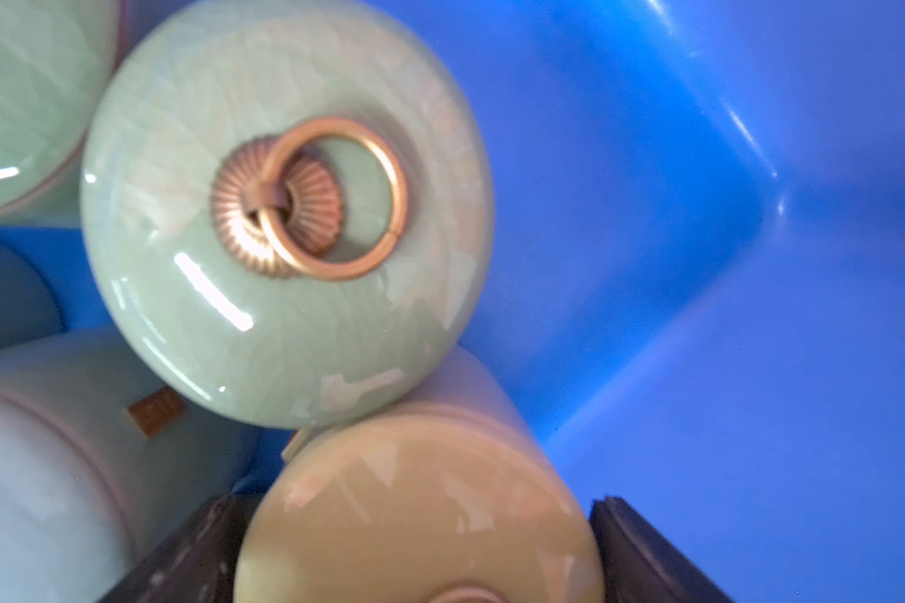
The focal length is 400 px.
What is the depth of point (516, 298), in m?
0.170
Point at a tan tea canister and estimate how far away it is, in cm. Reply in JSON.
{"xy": [413, 554], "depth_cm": 6.8}
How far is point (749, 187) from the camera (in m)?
0.162
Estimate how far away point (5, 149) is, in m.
0.075
